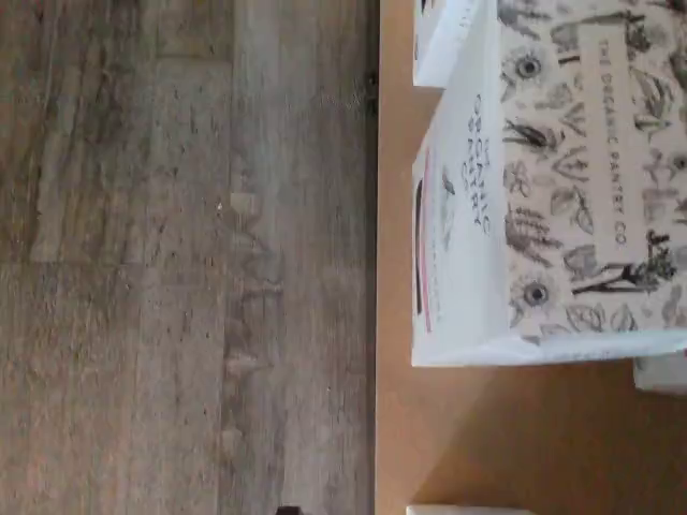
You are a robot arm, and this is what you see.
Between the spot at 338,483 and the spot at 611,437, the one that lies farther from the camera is the spot at 338,483.
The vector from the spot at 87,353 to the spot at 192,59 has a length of 8.5 inches.
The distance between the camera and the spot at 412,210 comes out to 14.6 inches.
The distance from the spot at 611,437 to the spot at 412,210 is 6.6 inches.
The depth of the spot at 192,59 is 18.2 inches.
